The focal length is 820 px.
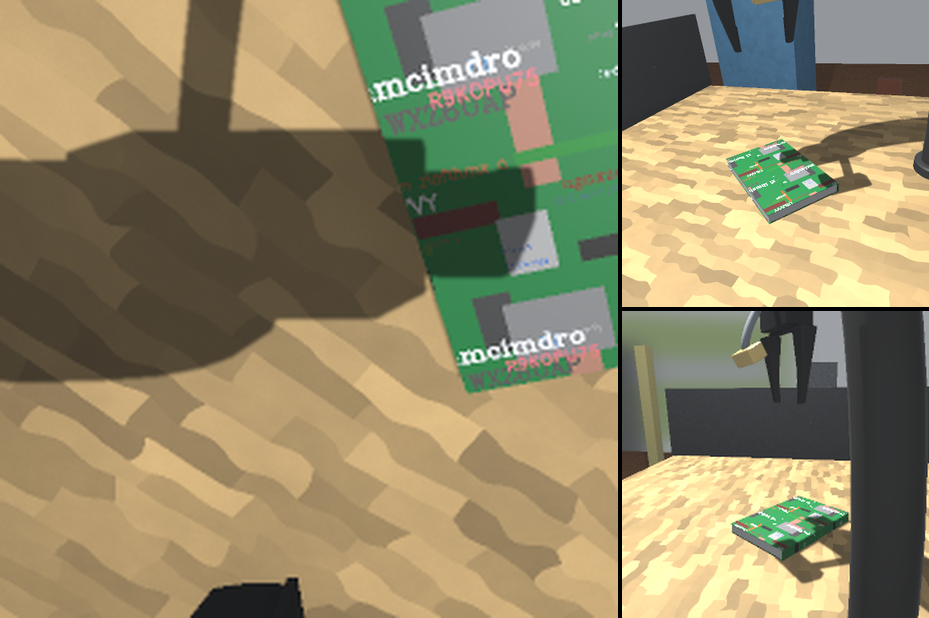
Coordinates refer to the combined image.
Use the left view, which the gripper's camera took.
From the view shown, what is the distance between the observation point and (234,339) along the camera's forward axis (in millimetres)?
397

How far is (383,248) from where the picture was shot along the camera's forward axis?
1.164 ft

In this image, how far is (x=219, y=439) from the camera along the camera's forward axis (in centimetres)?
42.9

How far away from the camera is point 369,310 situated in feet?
1.218

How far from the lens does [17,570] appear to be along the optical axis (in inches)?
20.18

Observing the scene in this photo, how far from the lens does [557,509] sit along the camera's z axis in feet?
1.310
